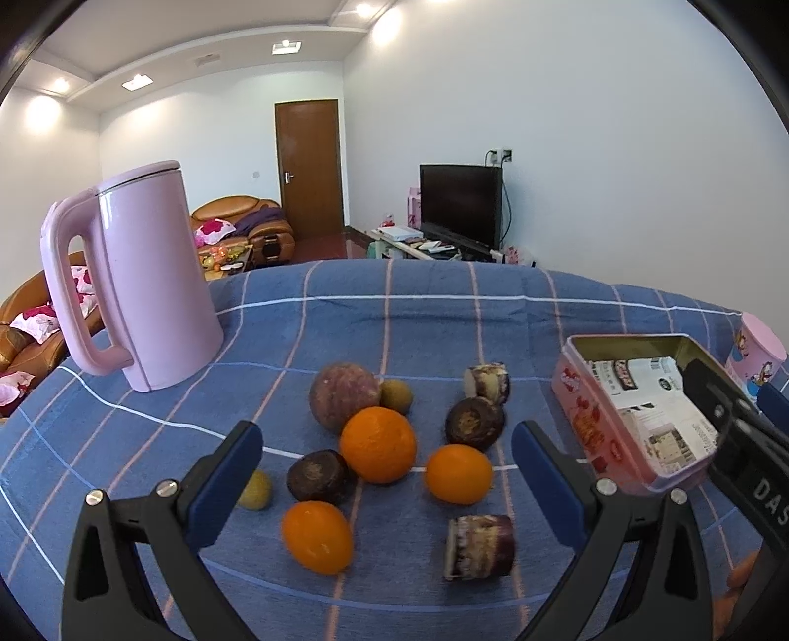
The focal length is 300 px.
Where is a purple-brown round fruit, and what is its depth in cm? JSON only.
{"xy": [343, 388], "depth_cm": 18.9}
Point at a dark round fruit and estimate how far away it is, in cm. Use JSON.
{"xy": [321, 475], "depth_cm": 15.2}
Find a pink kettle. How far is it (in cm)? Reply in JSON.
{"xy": [160, 319], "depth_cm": 22.7}
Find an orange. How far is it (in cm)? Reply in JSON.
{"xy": [379, 439], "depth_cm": 15.8}
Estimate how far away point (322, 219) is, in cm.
405.1
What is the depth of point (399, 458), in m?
0.16
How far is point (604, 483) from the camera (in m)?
0.06
